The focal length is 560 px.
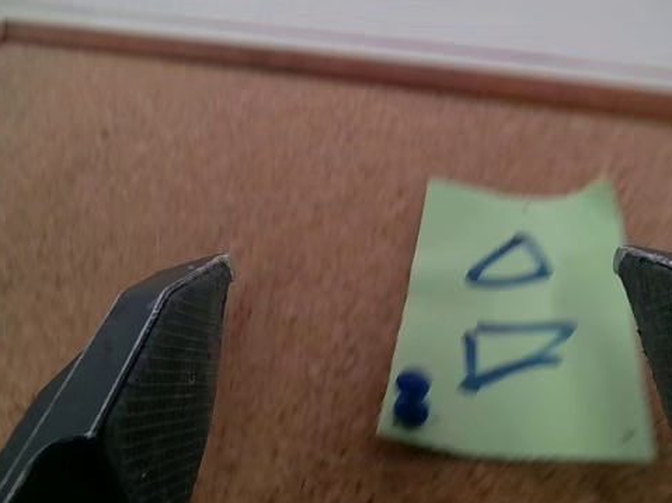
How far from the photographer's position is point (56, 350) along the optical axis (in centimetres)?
13.7

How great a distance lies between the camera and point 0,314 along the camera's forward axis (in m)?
0.148

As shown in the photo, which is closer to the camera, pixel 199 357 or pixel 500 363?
pixel 199 357

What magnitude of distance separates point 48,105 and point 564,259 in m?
0.208

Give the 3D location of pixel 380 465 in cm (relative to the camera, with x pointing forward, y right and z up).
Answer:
(10.7, 0.9, -4.2)

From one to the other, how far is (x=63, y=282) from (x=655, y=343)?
0.470ft

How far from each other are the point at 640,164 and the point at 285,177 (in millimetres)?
109

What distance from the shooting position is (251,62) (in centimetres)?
23.7

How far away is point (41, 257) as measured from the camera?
6.42 inches

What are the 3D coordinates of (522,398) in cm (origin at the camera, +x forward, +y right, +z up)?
(11.2, 3.8, -3.0)

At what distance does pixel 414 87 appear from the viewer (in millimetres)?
209

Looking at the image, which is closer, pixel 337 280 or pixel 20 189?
pixel 337 280

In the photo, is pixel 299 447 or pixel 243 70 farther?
pixel 243 70

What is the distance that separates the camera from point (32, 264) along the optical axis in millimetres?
161

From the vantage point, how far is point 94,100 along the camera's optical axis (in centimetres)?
23.0

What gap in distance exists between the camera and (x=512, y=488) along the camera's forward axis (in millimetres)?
101

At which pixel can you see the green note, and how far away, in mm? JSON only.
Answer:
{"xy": [521, 331], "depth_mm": 124}

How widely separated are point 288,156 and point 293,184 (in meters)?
0.016

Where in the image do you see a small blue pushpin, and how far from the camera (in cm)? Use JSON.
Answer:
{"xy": [410, 398], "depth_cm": 11.3}
